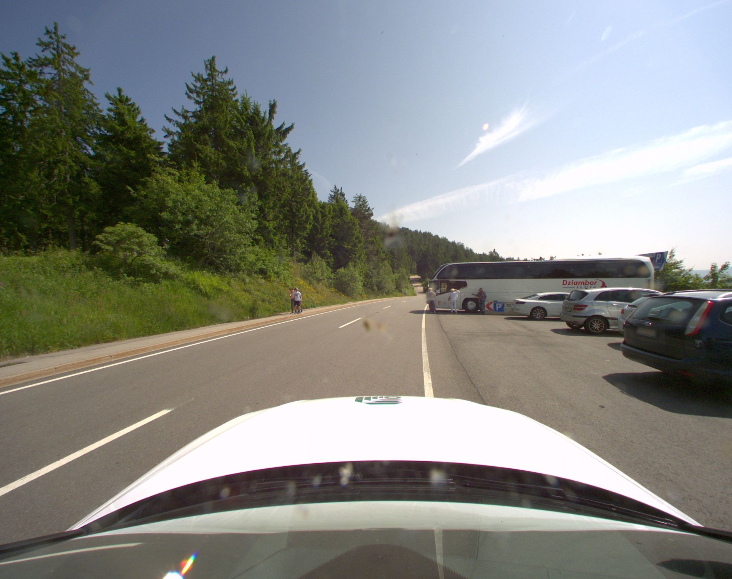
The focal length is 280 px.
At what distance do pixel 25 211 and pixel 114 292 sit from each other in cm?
2970

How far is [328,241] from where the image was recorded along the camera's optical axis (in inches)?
1745

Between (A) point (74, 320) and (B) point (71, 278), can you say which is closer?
(A) point (74, 320)

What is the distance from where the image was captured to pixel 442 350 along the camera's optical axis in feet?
23.3

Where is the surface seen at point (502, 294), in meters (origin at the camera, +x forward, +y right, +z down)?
(18.08, 8.91, 0.33)

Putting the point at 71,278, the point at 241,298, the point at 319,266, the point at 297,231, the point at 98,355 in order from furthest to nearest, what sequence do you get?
1. the point at 297,231
2. the point at 319,266
3. the point at 241,298
4. the point at 71,278
5. the point at 98,355

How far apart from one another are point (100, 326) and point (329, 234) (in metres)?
36.1

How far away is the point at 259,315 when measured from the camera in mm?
16897

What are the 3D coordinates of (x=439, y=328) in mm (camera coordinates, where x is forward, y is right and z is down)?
(11001, 2889, 1516)

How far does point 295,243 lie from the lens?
4044cm

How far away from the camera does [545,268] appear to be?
57.1 feet

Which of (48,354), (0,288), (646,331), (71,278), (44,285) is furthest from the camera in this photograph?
(71,278)

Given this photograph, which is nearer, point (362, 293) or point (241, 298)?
point (241, 298)

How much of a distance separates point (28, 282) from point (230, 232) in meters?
10.7

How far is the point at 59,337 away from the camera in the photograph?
7.96 meters

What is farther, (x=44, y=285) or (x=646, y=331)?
(x=44, y=285)

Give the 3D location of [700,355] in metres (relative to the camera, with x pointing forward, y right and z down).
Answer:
(3.67, 4.51, 0.88)

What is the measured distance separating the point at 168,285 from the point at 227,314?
2.82 meters

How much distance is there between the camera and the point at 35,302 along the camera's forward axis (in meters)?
8.42

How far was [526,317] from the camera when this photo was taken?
589 inches

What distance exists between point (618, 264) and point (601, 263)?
823 mm

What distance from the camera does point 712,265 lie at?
1920 cm

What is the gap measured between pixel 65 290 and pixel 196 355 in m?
6.39
